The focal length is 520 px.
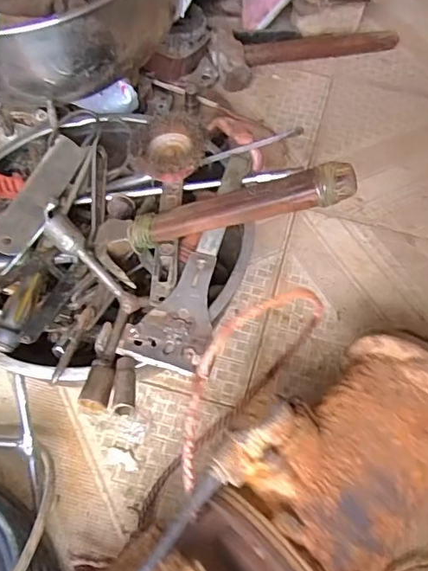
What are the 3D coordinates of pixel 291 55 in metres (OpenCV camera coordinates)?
(0.139, -0.407, 0.925)

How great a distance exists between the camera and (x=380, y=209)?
0.747 metres

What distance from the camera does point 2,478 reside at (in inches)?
20.58

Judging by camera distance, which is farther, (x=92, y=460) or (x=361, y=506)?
(x=92, y=460)

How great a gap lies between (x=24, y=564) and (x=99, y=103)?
537 mm

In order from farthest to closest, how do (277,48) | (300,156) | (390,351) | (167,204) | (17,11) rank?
(277,48), (300,156), (17,11), (167,204), (390,351)

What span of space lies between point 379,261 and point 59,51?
18.13 inches

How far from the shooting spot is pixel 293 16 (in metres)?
0.946

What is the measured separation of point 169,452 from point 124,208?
0.858 ft

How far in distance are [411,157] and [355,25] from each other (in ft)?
1.248

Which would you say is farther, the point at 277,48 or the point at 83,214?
the point at 277,48

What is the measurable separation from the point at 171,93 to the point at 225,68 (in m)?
0.116

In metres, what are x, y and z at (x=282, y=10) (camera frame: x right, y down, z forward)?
(0.121, -0.483, 0.919)

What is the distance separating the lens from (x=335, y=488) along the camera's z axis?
393 mm

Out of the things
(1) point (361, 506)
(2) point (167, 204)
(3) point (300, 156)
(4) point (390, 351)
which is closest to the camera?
(1) point (361, 506)

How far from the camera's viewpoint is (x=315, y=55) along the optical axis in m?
0.942

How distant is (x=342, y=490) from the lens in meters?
0.393

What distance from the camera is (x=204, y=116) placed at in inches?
31.72

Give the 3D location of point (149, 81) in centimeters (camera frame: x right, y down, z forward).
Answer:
(-9.7, -30.6, 78.3)

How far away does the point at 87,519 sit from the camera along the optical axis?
51.2 cm

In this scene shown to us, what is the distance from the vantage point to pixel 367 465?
40.3 centimetres

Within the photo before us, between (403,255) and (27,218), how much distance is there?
0.481m

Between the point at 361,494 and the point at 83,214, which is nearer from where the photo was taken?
the point at 361,494
